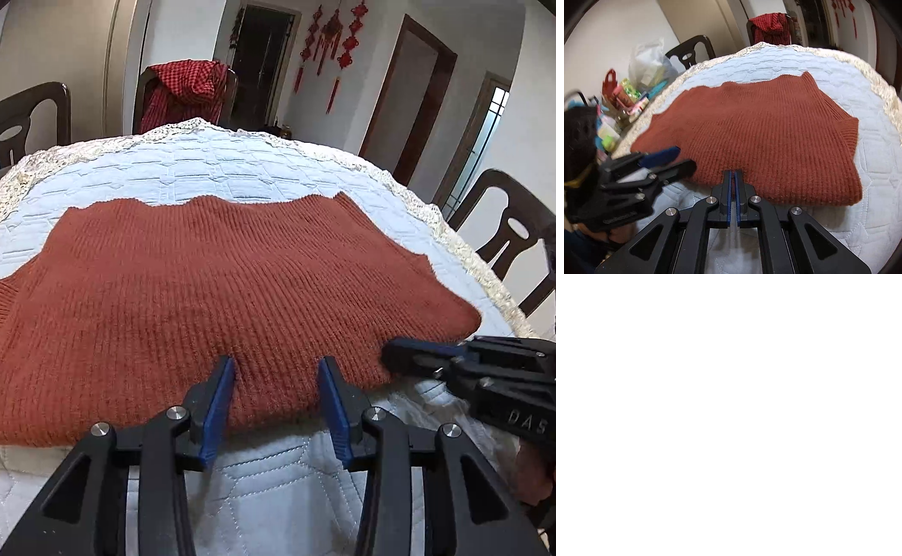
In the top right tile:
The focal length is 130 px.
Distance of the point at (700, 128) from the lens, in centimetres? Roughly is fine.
Close to 17 centimetres.
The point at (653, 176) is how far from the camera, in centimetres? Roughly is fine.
The depth is 10 centimetres.
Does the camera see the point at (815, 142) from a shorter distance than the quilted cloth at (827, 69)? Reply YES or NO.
YES
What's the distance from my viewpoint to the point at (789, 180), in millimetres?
The depth is 96 millimetres.
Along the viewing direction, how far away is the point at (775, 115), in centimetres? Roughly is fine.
The depth is 14 centimetres.
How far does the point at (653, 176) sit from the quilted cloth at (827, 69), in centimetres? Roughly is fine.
They're about 36 centimetres apart.
